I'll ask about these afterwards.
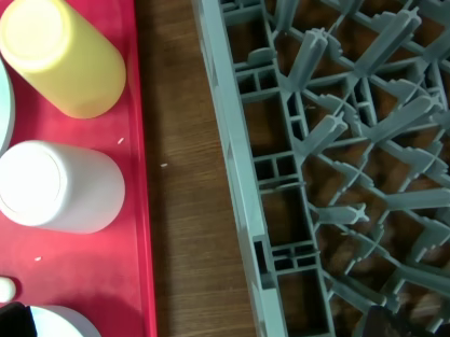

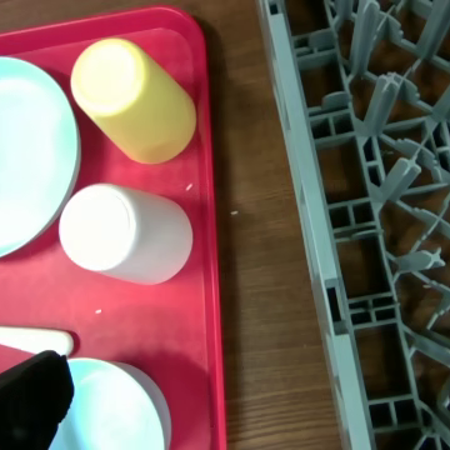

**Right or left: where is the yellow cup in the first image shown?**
Left

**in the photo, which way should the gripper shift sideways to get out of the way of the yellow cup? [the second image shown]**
Right

